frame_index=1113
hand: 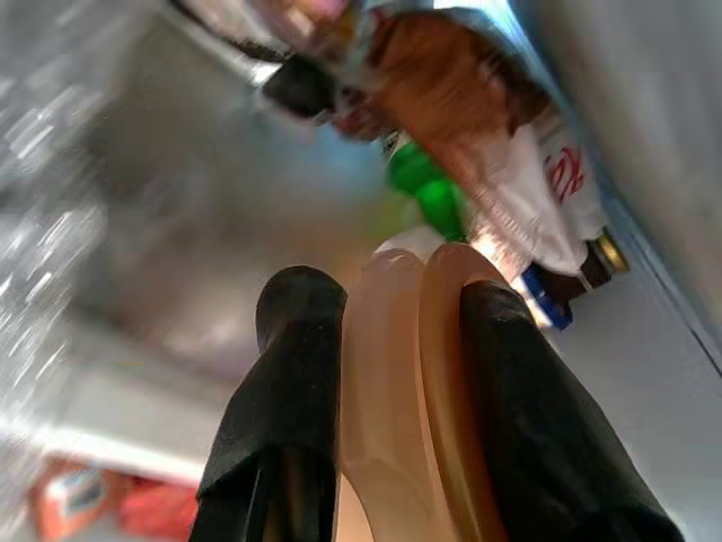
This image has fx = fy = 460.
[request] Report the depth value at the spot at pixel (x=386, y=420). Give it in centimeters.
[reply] 6.6 centimeters
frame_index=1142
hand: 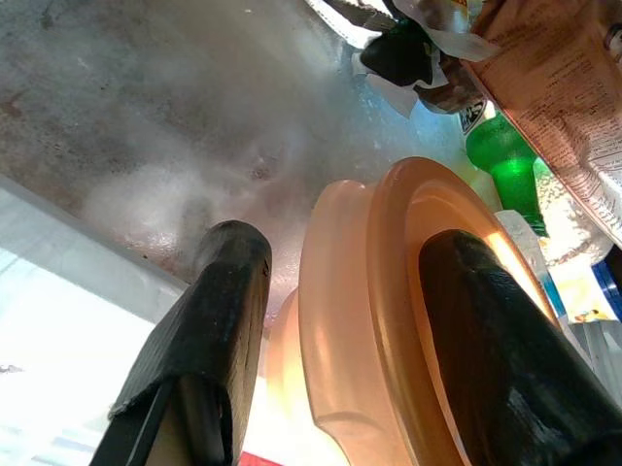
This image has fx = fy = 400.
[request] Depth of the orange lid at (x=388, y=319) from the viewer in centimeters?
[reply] 7.9 centimeters
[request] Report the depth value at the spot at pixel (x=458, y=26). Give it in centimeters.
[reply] 25.8 centimeters
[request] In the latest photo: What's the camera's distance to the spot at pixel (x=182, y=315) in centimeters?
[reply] 6.4 centimeters
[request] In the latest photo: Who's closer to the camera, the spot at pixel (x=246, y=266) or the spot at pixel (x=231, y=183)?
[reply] The spot at pixel (x=246, y=266)
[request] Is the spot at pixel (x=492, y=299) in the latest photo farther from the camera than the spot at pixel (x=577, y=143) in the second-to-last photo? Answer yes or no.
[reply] No
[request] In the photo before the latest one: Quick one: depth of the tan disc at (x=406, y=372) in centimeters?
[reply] 6.9 centimeters
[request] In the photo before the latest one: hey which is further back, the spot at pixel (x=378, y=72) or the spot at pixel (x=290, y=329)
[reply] The spot at pixel (x=378, y=72)
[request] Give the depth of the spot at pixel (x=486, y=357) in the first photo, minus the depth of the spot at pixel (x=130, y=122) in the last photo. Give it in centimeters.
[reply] -7.6 centimeters
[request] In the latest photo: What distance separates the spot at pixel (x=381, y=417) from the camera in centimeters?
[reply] 7.6 centimeters
